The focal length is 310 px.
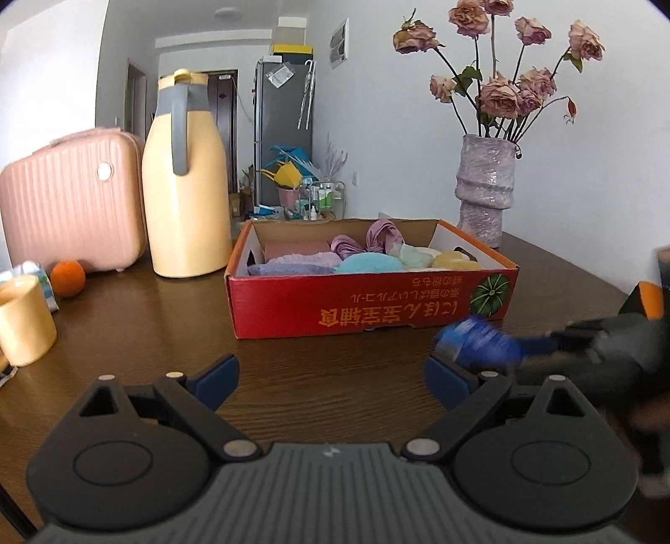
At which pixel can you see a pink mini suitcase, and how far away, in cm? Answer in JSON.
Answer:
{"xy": [71, 201], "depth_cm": 35.7}

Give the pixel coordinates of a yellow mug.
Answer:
[23,320]

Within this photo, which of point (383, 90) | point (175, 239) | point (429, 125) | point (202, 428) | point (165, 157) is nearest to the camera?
point (202, 428)

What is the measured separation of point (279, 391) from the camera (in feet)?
0.804

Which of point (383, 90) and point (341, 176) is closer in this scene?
point (383, 90)

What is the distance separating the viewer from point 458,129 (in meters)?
0.950

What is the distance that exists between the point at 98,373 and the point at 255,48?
4.836 m

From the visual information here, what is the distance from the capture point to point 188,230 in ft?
1.348

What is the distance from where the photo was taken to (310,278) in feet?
0.936

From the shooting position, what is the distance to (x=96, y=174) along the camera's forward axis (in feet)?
1.182

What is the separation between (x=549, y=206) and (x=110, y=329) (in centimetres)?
90.3

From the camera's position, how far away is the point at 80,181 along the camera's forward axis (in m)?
0.351

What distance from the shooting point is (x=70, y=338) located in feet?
0.893

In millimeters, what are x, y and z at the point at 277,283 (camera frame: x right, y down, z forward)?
(-51, 3, 283)

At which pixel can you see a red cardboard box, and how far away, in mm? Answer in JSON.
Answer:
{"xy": [369, 301], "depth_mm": 307}

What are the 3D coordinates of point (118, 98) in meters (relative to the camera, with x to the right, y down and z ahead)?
(-2.113, -1.785, 2.134)

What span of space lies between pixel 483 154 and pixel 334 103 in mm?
1958

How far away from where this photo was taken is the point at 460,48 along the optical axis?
2.625 ft

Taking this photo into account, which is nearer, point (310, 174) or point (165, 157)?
point (165, 157)

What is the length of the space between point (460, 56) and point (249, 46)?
406.9 centimetres

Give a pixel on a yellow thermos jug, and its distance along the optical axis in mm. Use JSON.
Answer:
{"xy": [184, 184], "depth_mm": 382}
